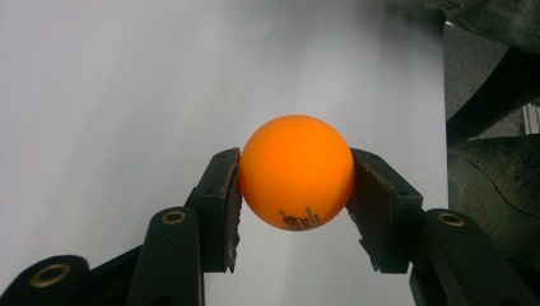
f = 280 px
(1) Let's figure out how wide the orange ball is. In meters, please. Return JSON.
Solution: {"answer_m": 0.033}
